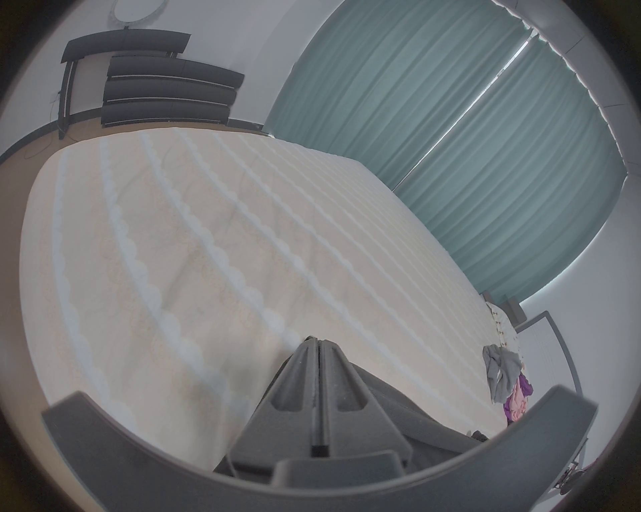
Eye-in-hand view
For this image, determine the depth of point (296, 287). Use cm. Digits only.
20.3

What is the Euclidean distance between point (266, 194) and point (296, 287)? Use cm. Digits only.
17.7

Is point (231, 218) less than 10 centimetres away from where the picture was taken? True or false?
False.

